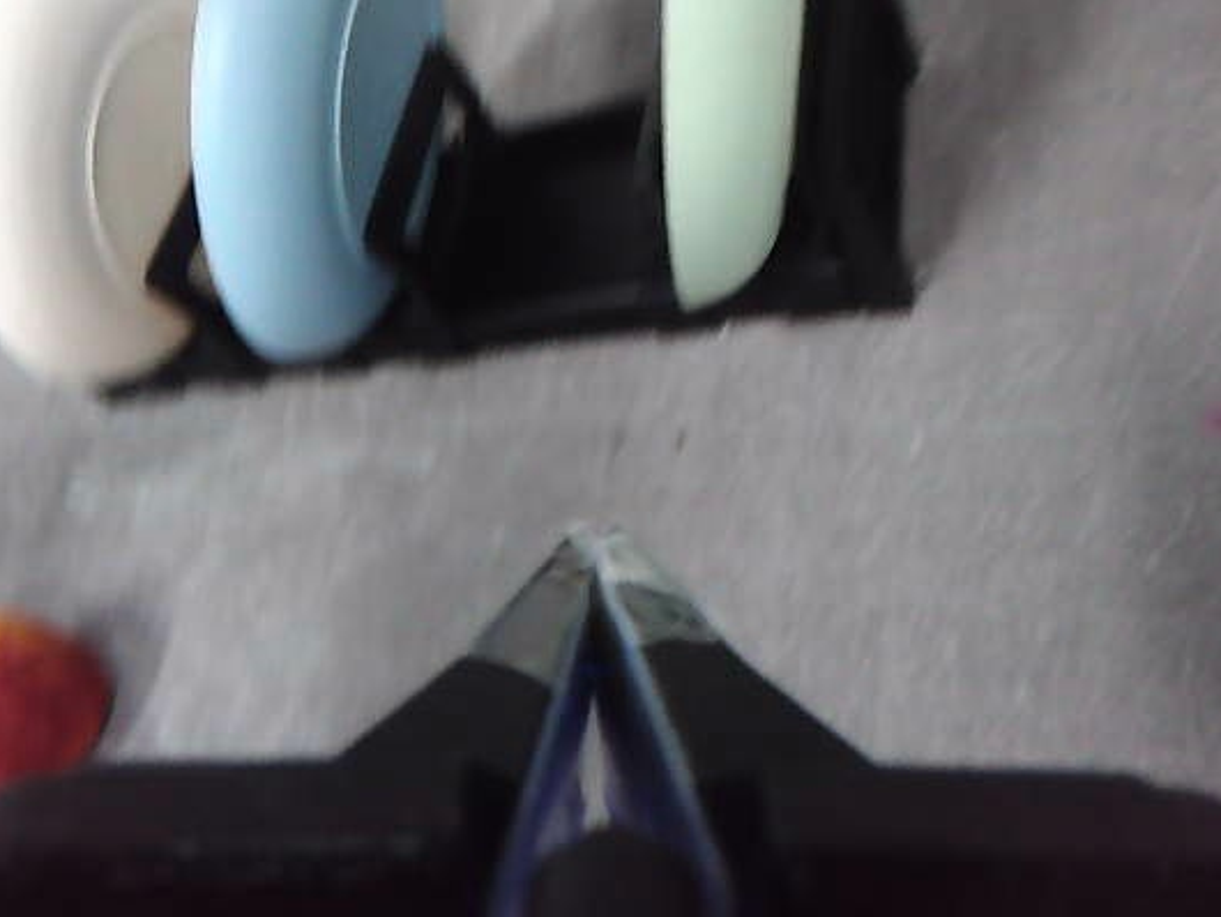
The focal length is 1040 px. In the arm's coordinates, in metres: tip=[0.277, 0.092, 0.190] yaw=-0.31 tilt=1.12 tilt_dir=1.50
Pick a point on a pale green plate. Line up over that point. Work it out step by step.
Pale green plate: at (736, 40)
Where the gripper would land: (900, 883)
Gap right in the picture ≈ 0.022 m, after correcting for the viewing angle (in raw pixels, the point is left of the landing spot)
Gap up in the picture ≈ 0.136 m
Picture right, in the arm's axes = (cos(yaw), sin(yaw)) = (cos(-0.31), sin(-0.31)) = (0.952, -0.305)
Picture up, in the arm's axes = (-sin(yaw), cos(yaw)) = (0.305, 0.952)
Move = gap right × picture right + gap up × picture up = 0.022 × (0.952, -0.305) + 0.136 × (0.305, 0.952) = (0.062, 0.123) m
Goal = tip + move = (0.277, 0.092) + (0.062, 0.123) = (0.339, 0.215) m
Length of the move = √(0.062² + 0.123²) = 0.138 m
Lined up before the move (within 0.02 m)? 0.138 ≥ 0.02, so no
